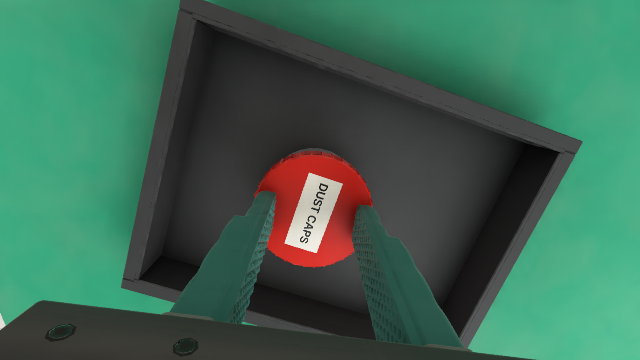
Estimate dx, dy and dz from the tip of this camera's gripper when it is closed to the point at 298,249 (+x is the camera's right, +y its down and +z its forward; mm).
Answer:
(-11, 23, 6)

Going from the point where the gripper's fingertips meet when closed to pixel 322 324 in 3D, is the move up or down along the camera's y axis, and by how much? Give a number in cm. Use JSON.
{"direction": "down", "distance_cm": 8.9}

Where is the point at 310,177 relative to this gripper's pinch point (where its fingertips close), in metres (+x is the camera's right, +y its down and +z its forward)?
(-0.002, -0.024, -0.008)

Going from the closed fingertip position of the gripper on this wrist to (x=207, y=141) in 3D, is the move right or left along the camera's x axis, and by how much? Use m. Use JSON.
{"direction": "left", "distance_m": 0.080}

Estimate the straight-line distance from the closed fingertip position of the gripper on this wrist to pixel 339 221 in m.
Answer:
0.016

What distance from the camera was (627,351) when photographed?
0.992ft

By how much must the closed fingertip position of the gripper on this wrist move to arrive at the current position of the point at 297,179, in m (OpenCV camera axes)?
(-0.010, -0.023, -0.007)

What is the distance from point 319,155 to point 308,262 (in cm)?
7.2

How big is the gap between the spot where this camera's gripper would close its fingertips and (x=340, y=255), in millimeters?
33

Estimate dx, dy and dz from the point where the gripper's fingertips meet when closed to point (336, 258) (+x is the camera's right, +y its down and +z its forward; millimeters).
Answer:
(14, 29, 8)

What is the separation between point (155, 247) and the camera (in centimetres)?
24.4

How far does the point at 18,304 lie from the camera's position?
0.280 meters

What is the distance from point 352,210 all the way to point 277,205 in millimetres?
47

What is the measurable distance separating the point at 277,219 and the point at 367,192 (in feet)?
0.194

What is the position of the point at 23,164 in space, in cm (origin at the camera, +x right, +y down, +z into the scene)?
(-22.5, -1.2, 24.7)

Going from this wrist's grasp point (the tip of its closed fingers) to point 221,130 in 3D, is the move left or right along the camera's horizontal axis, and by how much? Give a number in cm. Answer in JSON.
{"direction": "left", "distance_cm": 6.9}

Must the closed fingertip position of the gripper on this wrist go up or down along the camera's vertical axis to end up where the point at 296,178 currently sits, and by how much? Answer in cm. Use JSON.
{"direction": "up", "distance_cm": 2.4}

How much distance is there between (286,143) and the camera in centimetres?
24.2

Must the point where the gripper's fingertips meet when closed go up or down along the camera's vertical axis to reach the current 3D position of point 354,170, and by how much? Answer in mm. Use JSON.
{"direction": "up", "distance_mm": 29}

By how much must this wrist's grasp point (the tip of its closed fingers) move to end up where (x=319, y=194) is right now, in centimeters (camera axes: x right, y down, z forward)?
(0.3, -1.4, -0.5)
